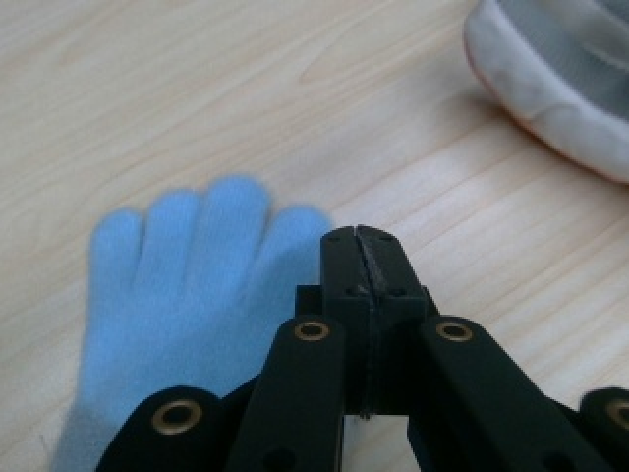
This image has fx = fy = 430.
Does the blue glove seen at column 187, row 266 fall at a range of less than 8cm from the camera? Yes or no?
No
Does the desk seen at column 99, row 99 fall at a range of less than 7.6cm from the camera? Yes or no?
No
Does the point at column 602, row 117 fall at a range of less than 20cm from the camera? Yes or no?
Yes
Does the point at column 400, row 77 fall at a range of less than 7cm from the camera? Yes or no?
No
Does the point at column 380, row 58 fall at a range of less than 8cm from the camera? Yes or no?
No
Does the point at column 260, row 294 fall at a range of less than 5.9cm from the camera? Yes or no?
No
